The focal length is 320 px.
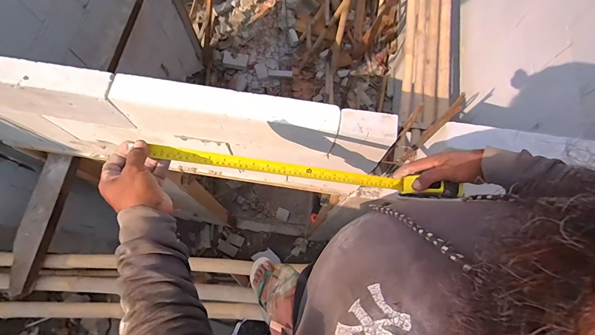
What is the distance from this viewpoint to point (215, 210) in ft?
8.808

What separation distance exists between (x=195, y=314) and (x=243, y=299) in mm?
1086

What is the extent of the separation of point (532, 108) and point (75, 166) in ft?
7.228

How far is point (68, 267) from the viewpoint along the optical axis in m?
1.466

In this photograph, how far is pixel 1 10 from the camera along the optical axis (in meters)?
1.507

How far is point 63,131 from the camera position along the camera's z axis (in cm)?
115.7

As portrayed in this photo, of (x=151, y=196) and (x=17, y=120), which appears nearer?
(x=151, y=196)

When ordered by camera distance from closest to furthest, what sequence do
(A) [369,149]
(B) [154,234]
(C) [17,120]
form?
(B) [154,234], (A) [369,149], (C) [17,120]

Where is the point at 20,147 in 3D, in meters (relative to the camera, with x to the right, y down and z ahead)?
(-1.265, -0.089, 1.440)

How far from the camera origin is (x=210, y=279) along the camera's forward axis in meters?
1.393

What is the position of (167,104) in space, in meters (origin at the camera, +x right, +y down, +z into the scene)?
(-0.340, -0.166, 0.827)

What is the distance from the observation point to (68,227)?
2.204 meters

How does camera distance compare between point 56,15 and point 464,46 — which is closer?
point 56,15

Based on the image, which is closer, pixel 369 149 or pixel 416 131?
pixel 369 149

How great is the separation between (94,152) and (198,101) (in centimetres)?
78.7

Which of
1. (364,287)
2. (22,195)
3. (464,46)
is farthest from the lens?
(464,46)

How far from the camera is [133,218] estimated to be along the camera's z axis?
415 mm

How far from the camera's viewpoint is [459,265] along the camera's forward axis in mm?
216

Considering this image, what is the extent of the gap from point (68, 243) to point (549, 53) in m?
3.029

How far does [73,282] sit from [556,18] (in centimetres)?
237.4

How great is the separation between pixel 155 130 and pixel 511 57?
5.518 feet

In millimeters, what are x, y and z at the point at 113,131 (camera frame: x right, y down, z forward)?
(-620, -122, 1063)

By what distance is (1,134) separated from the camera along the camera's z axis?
1.308 metres
